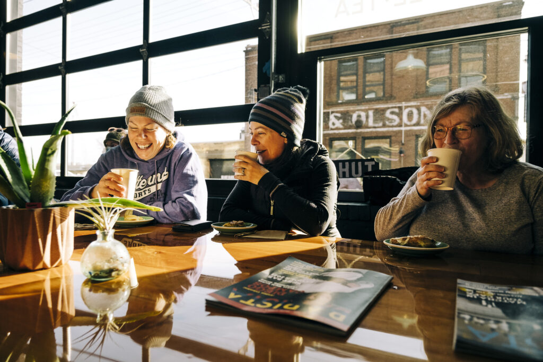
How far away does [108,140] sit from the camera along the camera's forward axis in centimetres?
317

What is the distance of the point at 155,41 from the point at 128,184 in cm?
270

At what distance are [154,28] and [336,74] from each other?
1931 millimetres

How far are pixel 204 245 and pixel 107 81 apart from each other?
3.42 m

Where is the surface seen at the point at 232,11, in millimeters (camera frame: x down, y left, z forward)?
(-1550, 357, 3072)

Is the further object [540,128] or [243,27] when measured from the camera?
[243,27]

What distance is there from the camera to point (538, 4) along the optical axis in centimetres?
203

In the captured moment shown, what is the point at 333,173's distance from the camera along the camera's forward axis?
1.69 m

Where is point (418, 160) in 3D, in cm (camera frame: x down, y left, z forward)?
(-12, -84, 192)

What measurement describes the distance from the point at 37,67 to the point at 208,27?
248cm

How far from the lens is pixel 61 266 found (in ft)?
2.83

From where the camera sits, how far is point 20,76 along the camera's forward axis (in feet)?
13.9

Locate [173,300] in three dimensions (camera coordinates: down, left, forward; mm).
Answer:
(228, 187, 640)

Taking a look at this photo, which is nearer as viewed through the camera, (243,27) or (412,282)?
(412,282)

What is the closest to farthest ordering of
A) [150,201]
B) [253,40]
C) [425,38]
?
[150,201] → [425,38] → [253,40]

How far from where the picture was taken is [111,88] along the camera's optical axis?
3.78 metres

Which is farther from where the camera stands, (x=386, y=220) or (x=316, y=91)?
(x=316, y=91)

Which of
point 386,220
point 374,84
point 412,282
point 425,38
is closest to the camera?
point 412,282

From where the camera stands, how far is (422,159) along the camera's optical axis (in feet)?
3.90

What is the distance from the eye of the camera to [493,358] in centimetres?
43

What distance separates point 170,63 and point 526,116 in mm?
3038

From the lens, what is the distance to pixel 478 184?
1.34 metres

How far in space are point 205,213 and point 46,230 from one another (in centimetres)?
113
